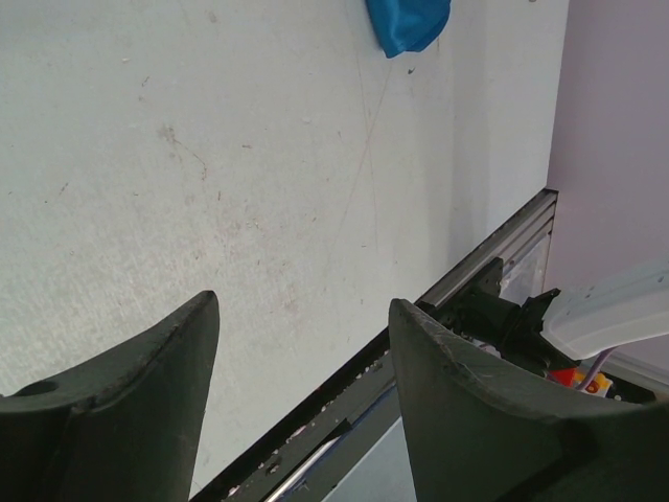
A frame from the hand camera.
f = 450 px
From the viewpoint, the spot at pixel (x=498, y=225) is farther than the spot at pixel (x=485, y=47) by approximately 160 mm.
The spot at pixel (x=379, y=203) is at a depth of 421 mm.
Measured in 3D, the distance from the spot at pixel (x=379, y=203) to the spot at pixel (x=498, y=225) is 290 mm.
The camera sees the spot at pixel (x=433, y=21) at a depth of 354 mm.
The spot at pixel (x=617, y=288) appears at a camera distance of 419 mm.
